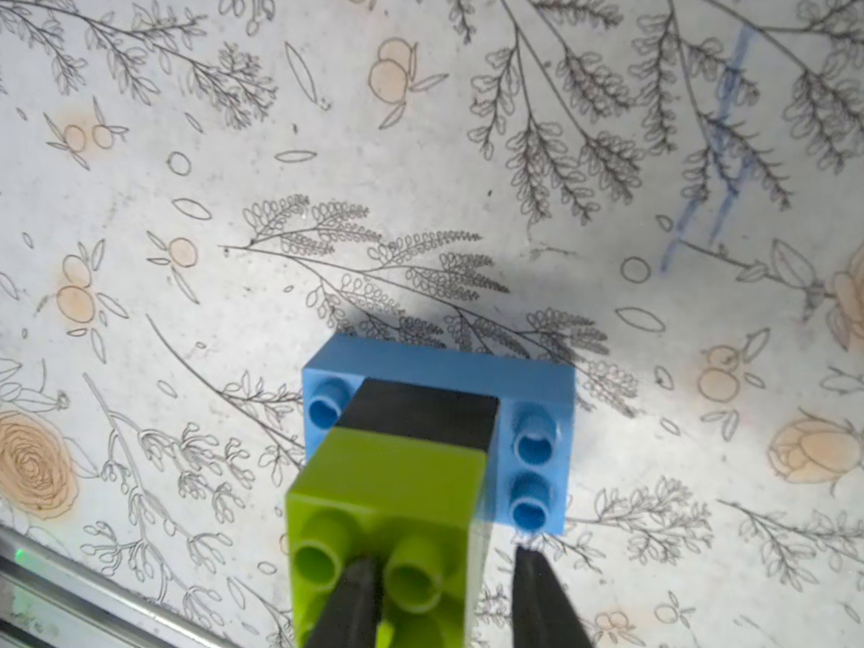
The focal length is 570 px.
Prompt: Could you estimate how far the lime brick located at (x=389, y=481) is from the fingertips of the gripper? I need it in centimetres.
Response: Around 1.8 centimetres, I'd say.

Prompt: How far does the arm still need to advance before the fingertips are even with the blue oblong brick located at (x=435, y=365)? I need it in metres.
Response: Approximately 0.049 metres.

